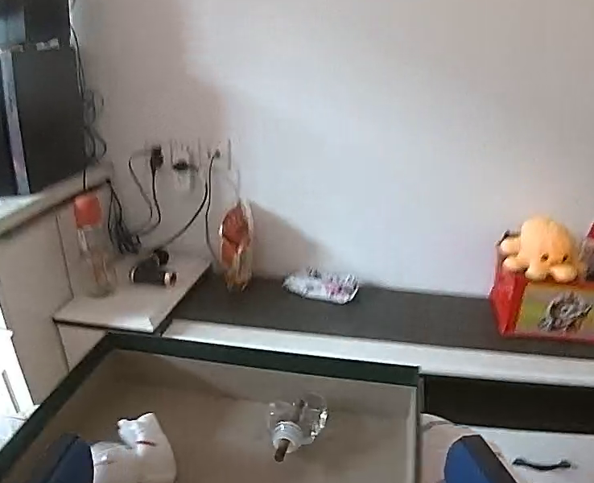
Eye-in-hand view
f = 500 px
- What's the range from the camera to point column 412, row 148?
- about 1.215 m
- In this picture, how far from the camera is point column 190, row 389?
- about 0.422 m
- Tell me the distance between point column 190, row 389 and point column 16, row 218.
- about 0.797 m
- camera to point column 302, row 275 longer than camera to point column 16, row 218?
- yes
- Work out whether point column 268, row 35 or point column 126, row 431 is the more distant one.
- point column 268, row 35
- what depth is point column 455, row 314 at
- about 1.195 m
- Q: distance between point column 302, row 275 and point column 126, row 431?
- about 1.062 m
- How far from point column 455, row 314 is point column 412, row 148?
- about 0.427 m
